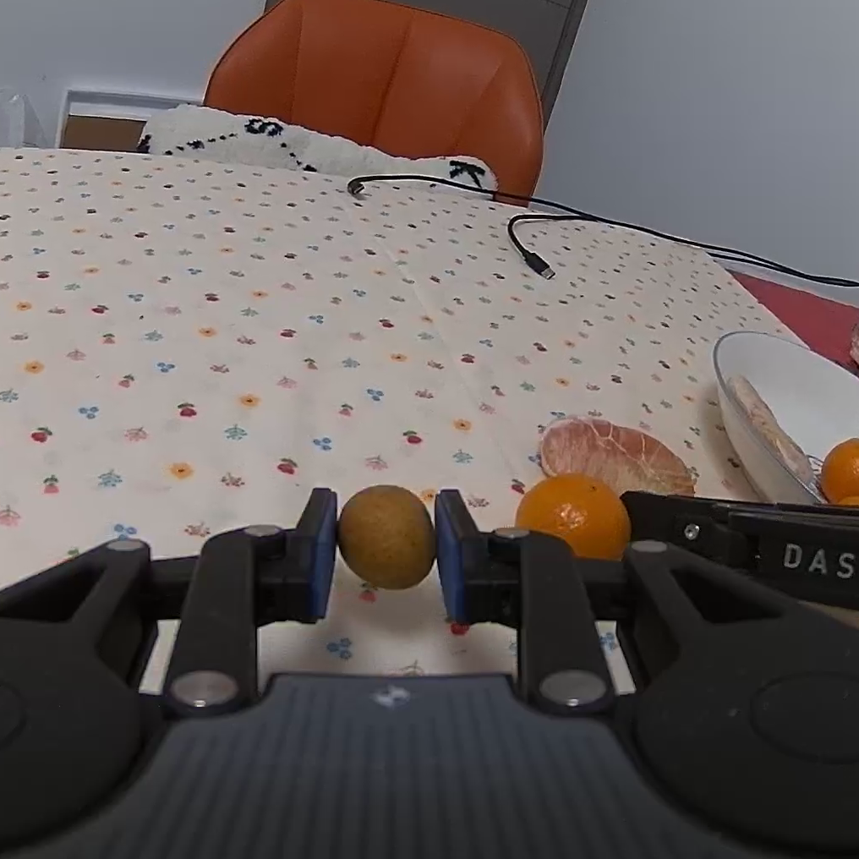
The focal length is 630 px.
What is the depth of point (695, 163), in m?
1.218
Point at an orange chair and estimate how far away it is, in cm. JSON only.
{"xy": [380, 79], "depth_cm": 85.9}
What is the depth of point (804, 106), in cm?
92.9
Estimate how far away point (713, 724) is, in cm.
5.0
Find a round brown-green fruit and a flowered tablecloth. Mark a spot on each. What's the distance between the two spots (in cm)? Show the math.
Round brown-green fruit: at (386, 522), depth ≈ 13.3 cm
Flowered tablecloth: at (144, 341), depth ≈ 25.5 cm
Difference across the image ≈ 11.3 cm
Depth difference = 25.5 − 13.3 = 12.2 cm
Straight-line distance = √(difference across the image² + depth difference²) = √(11.3² + 12.2²) = 16.6 cm
